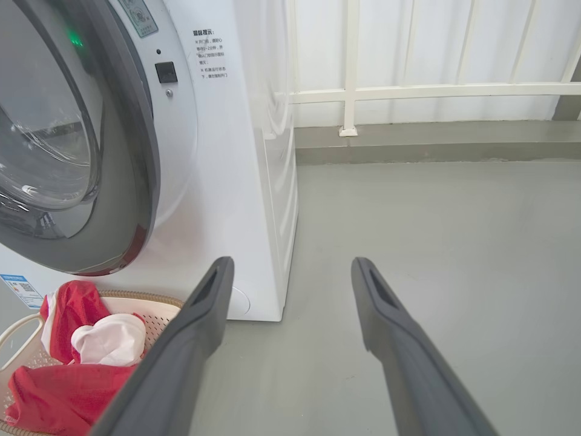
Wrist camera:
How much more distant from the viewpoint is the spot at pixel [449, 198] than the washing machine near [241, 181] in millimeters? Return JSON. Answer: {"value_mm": 545}
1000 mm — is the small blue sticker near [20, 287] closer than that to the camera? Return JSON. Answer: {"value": true}
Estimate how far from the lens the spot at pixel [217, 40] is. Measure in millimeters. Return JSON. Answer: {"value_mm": 317}
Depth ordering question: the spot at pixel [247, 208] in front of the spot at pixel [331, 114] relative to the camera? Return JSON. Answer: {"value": true}
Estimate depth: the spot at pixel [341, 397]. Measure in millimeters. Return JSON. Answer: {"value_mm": 467}
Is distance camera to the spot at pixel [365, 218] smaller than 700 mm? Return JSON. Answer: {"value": false}
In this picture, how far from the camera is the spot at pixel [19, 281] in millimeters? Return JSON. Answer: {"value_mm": 587}
